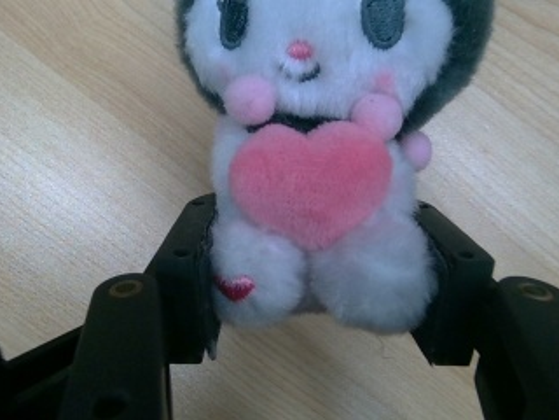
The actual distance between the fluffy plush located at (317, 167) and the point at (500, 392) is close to 48 millimeters.
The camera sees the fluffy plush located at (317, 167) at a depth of 60 millimeters.
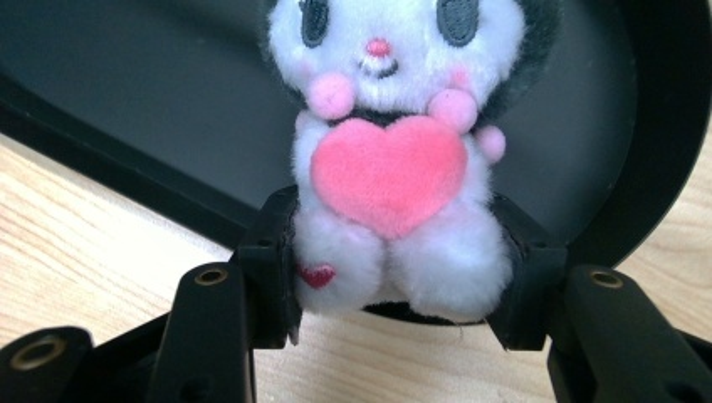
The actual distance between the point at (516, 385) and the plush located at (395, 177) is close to 118 millimeters.
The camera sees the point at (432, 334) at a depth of 137 millimeters.
